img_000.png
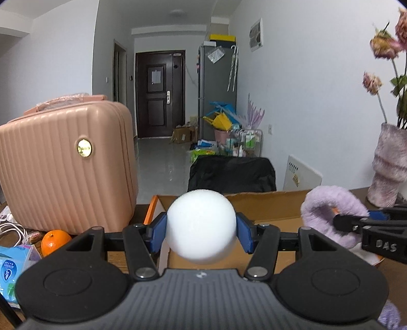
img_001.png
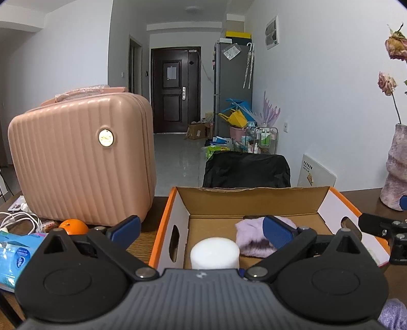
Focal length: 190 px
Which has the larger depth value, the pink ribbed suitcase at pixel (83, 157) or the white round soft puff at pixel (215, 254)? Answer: The pink ribbed suitcase
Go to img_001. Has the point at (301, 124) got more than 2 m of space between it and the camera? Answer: No
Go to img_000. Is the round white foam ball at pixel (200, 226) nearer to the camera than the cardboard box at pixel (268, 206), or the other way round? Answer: The round white foam ball
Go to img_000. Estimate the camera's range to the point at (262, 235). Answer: 0.09 m
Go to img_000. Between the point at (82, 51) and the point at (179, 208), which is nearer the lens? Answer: The point at (179, 208)
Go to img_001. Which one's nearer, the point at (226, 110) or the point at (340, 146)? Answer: The point at (340, 146)
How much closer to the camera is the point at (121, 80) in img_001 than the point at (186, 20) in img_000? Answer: 0.60 m
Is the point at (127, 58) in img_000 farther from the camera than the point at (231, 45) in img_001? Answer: Yes
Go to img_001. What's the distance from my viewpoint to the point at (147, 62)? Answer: 3.74 m
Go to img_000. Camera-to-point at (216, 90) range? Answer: 2.70 m
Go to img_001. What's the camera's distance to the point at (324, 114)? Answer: 1.04 m
